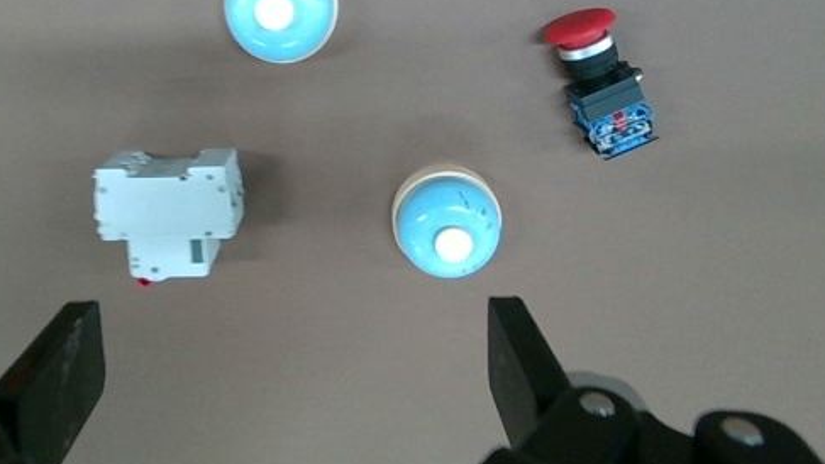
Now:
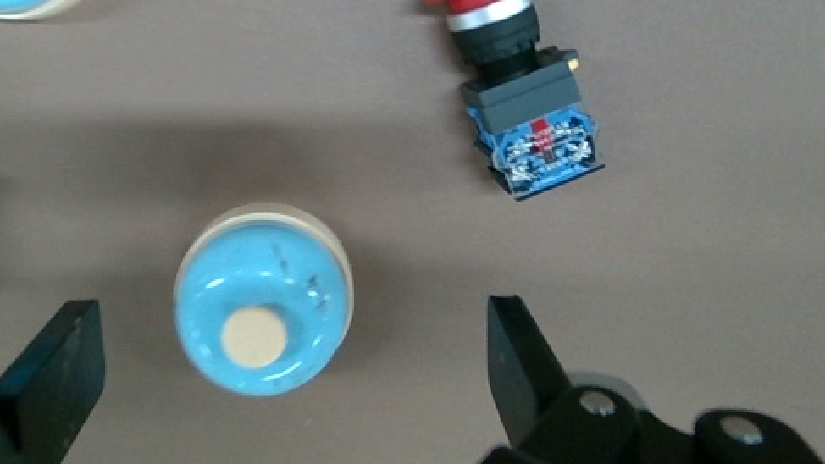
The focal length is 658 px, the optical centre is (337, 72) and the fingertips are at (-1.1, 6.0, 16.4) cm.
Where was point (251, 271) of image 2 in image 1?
[447, 208]
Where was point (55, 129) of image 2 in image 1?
[309, 126]
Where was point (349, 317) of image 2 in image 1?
[500, 230]
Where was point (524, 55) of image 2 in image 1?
[609, 74]
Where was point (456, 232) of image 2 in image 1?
[563, 177]
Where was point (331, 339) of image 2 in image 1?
[492, 243]
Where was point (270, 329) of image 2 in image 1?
[463, 240]
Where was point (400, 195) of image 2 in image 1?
[527, 155]
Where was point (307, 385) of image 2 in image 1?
[481, 270]
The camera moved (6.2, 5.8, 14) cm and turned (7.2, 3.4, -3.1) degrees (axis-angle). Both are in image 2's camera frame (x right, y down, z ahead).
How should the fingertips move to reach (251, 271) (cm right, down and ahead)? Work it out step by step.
In image 1: (447, 208)
Lens distortion: small
Without the rotation = (447, 208) rotated by (-7.2, -3.4, 3.1) degrees = (400, 300)
Disparity in x = 400 - 251 = 149 px
Pixels from centre = 400 - 337 = 63 px
Depth = (focal length · move right - pixels from centre · move ahead) / disparity = (658 · 6.2 - 63 · 14) / 149 = (4079.6 - 882) / 149 = 3197.6 / 149 = 21.5 cm
Right of the camera = (x - centre x) · depth / focal length = (251 - 337) · 21.5 / 658 = -2.8 cm
Down from the camera = (y - centre y) · depth / focal length = (271 - 72) · 21.5 / 658 = 6.5 cm
Offset = (right, down, depth) - fingertips = (-2.8, 6.5, 21.5) - (-1.1, 6.0, 16.4) = (-1.7, 0.5, 5.1) cm
Would closing now pinch that exact spot? no
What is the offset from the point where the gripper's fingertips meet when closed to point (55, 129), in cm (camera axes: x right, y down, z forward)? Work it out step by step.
In image 1: (309, 126)
Lens distortion: small
Without the rotation = (309, 126) rotated by (-7.2, -3.4, 3.1) degrees = (264, 208)
Disparity in x = 264 - 55 = 209 px
Pixels from centre = 264 - 337 = -73 px
Depth = (focal length · move right - pixels from centre · move ahead) / disparity = (658 · 6.2 - (-73) · 14) / 209 = (4079.6 - (-1022)) / 209 = 5101.6 / 209 = 24.4 cm
Right of the camera = (x - centre x) · depth / focal length = (55 - 337) · 24.4 / 658 = -10.5 cm
Down from the camera = (y - centre y) · depth / focal length = (129 - 72) · 24.4 / 658 = 2.1 cm
Offset = (right, down, depth) - fingertips = (-10.5, 2.1, 24.4) - (-1.1, 6.0, 16.4) = (-9.4, -3.9, 8.0) cm
Would closing now pinch that exact spot? no
